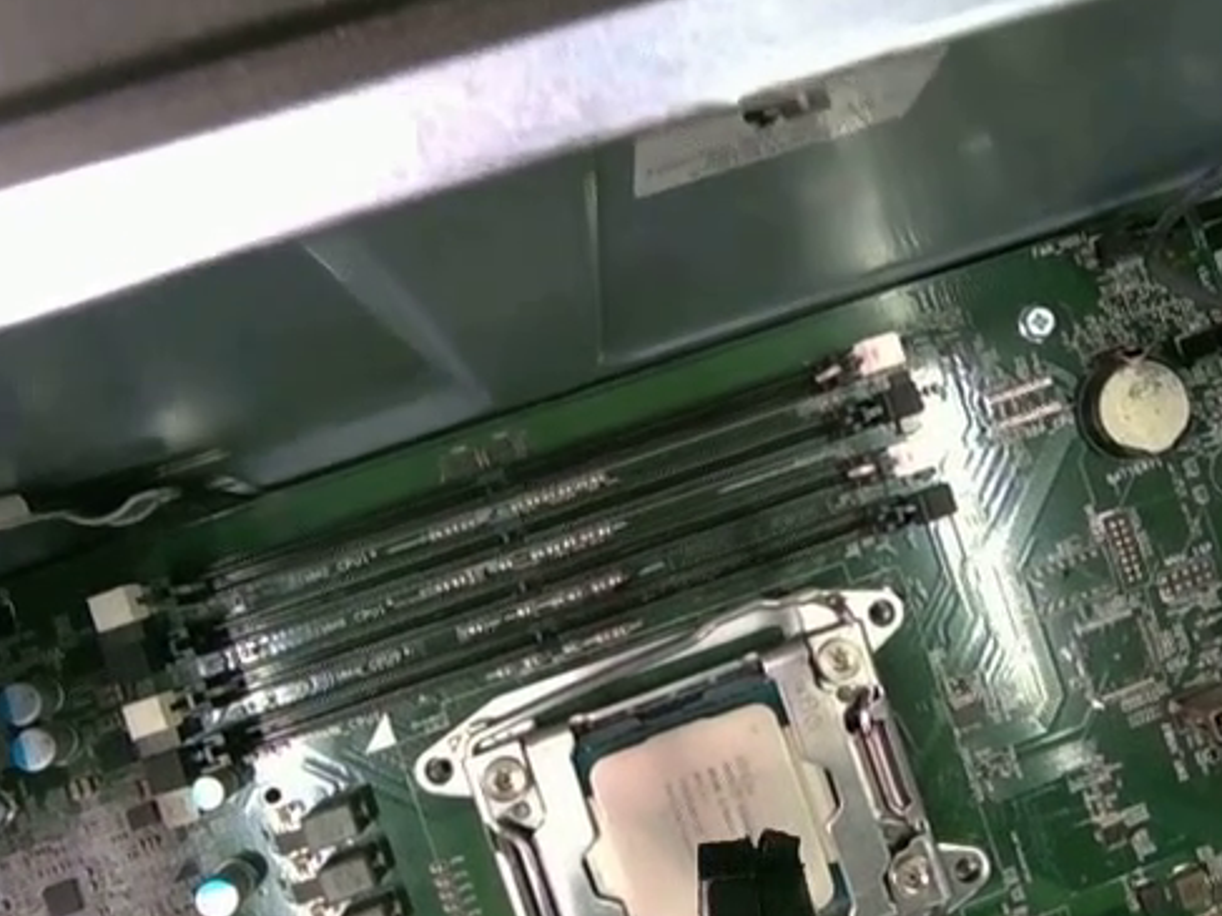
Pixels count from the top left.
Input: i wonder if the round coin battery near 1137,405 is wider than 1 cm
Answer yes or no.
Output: Yes.
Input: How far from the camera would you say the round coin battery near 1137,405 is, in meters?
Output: Along the camera's viewing axis, the round coin battery near 1137,405 is 0.206 m out.
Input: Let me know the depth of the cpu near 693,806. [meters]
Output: Looking through the camera, the cpu near 693,806 is about 0.193 m away.
